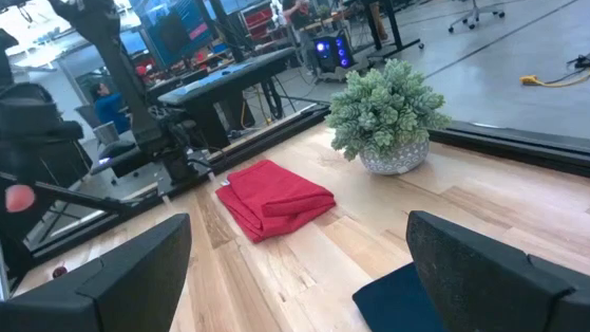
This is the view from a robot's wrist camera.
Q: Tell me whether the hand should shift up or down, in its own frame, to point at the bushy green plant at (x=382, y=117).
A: down
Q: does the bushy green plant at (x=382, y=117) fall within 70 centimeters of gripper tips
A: yes
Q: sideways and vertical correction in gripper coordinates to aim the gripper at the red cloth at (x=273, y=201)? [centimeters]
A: 0.2 centimeters to the left, 15.4 centimeters down
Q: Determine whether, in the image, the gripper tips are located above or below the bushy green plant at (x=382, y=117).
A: below
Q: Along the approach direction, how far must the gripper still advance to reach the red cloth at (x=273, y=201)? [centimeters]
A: 32.5 centimeters
